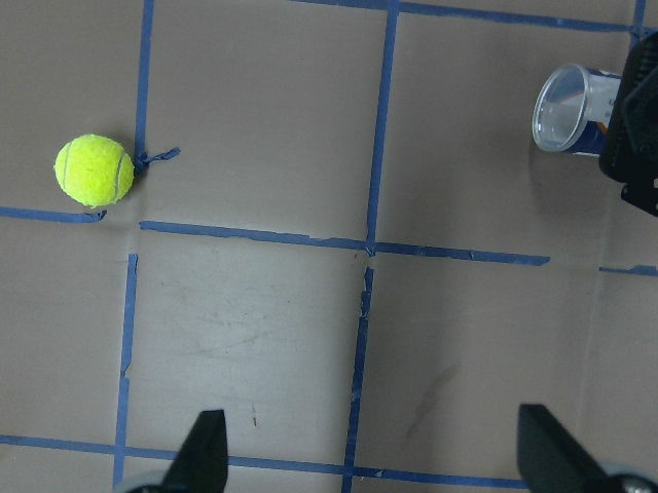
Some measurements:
The actual distance between the spot at pixel [234, 49] and the spot at pixel [45, 69] is close to 19.0 centimetres.
The spot at pixel [45, 69] lies at roughly 47.1 centimetres from the camera.
The camera sees the spot at pixel [289, 215] at a depth of 48.4 centimetres.
The picture puts the spot at pixel [26, 317] at a depth of 48.9 centimetres.
Measured from the camera, the spot at pixel [295, 164] is 48.0 centimetres away.
The spot at pixel [329, 93] and the spot at pixel [26, 317] are 38.6 centimetres apart.
The spot at pixel [245, 411] is at a depth of 49.8 centimetres.
